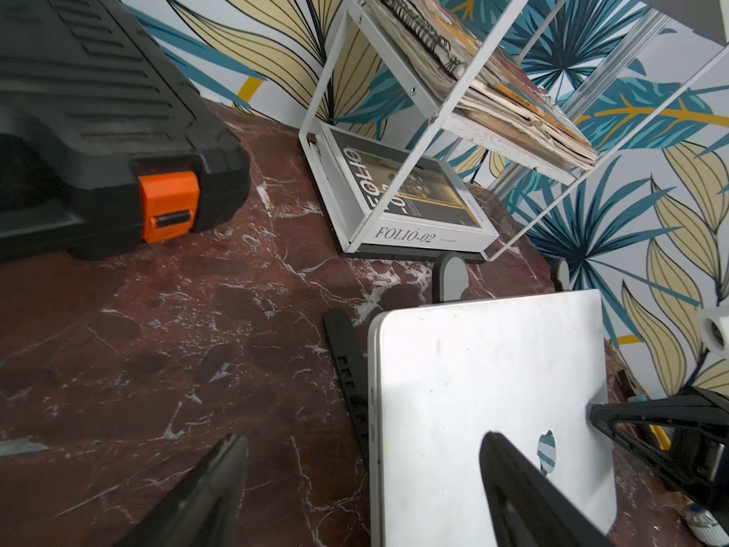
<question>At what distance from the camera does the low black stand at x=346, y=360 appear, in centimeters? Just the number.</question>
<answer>27</answer>
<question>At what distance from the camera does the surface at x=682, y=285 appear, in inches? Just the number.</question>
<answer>23</answer>
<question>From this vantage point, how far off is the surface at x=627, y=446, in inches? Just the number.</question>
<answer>10</answer>
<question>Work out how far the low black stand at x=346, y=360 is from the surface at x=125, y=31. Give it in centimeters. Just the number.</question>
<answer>32</answer>
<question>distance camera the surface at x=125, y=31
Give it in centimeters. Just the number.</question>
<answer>25</answer>
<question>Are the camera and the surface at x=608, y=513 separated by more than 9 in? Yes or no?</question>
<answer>Yes.</answer>
